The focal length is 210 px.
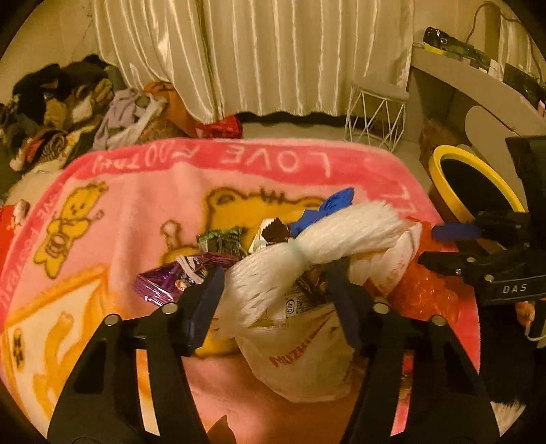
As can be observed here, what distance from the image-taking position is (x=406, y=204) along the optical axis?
0.236 m

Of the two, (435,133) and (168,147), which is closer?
(168,147)

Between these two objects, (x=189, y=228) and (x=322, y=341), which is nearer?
(x=322, y=341)

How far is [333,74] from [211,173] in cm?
120.7

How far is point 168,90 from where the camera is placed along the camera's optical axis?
101.1 centimetres

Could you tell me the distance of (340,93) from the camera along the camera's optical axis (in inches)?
44.15

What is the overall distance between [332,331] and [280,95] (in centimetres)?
137.2

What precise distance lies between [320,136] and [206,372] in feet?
4.535

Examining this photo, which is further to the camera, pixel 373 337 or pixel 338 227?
pixel 338 227

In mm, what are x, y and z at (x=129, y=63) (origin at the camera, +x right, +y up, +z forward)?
(-1066, 1138, 955)

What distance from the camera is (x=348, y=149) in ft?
1.030

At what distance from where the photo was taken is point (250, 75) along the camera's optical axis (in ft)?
3.577

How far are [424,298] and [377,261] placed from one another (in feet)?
0.159

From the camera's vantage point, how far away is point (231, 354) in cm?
13.5

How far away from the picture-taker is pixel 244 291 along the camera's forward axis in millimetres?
110

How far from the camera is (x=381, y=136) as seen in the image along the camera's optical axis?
1250mm

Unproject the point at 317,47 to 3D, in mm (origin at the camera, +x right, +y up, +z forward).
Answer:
(259, 995, 916)

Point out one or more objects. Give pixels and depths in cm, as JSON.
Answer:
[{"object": "yellow-rimmed bin", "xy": [443, 185], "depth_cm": 21.9}, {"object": "purple wrapper", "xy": [159, 283], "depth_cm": 11.2}, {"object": "white bag", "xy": [307, 356], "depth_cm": 10.4}, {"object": "pink blanket", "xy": [143, 191], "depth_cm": 25.7}]
